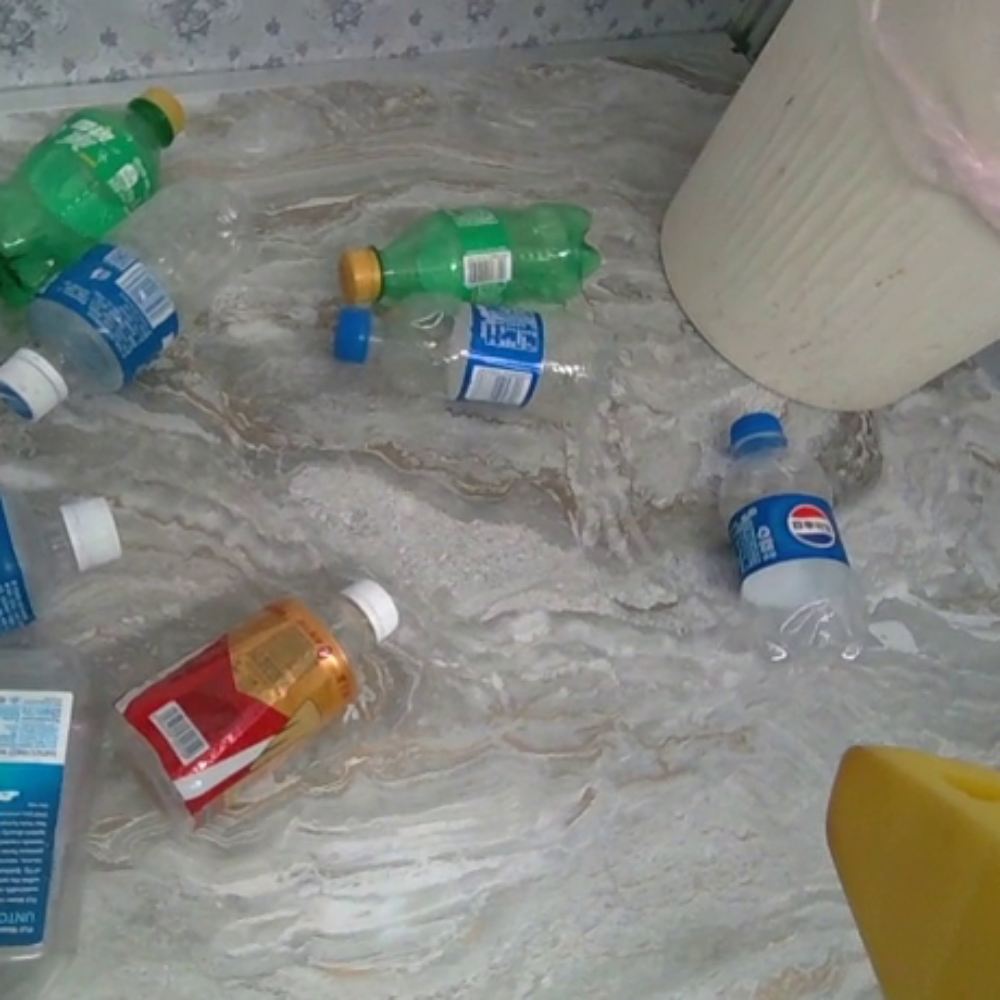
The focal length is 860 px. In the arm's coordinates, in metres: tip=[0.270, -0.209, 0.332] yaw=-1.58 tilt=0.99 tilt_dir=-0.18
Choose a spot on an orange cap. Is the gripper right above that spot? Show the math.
Orange cap: at (361, 277)
Going straight down, the gripper lands at: (214, 926)
Gap right in the image: about 0.047 m
Gap up in the image: about 0.327 m
Image right, in the arm's axes = (cos(yaw), sin(yaw)) = (cos(-1.58), sin(-1.58)) = (-0.009, -1.000)
Image up, in the arm's axes = (-sin(yaw), cos(yaw)) = (1.000, -0.009)
Move = gap right * image right + gap up * image up = 0.047 * (-0.009, -1.000) + 0.327 * (1.000, -0.009) = (0.327, -0.050) m
Goal = tip + move = (0.270, -0.209) + (0.327, -0.050) = (0.597, -0.259) m
Length of the move = sqrt(0.327^2 + (-0.050)^2) = 0.331 m
Lined up (within 0.02 m)? 0.331 >= 0.02, so no
